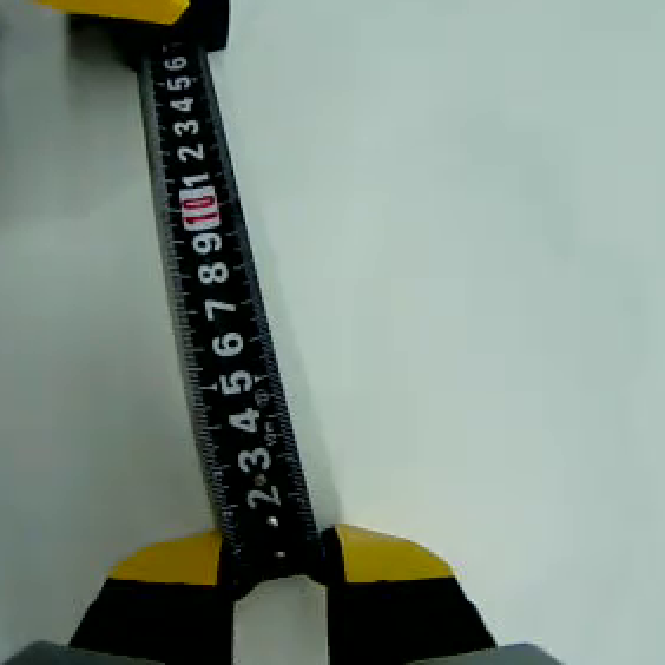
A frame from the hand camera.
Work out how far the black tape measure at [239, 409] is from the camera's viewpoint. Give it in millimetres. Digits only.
119
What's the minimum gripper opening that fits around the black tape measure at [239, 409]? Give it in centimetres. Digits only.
2.3
